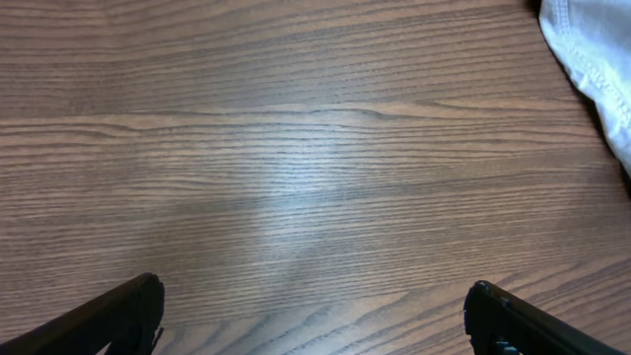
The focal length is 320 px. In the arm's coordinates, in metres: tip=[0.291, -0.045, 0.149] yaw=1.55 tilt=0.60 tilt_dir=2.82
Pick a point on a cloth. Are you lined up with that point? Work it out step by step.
Cloth: pixel (586, 25)
Going straight down, the gripper lands at: (274, 242)
Gap right in the picture ≈ 0.318 m
Gap up in the picture ≈ 0.223 m
Picture right, in the arm's axes = (cos(yaw), sin(yaw)) = (cos(1.55), sin(1.55)) = (0.021, 1.000)
Picture up, in the arm's axes = (-sin(yaw), cos(yaw)) = (-1.000, 0.021)
Move = gap right × picture right + gap up × picture up = 0.318 × (0.021, 1.000) + 0.223 × (-1.000, 0.021) = (-0.216, 0.323) m
Goal = tip + move = (0.291, -0.045) + (-0.216, 0.323) = (0.075, 0.278) m
Distance to move = √((-0.216)² + 0.323²) = 0.389 m
Lined up (within 0.02 m)? 0.389 ≥ 0.02, so no
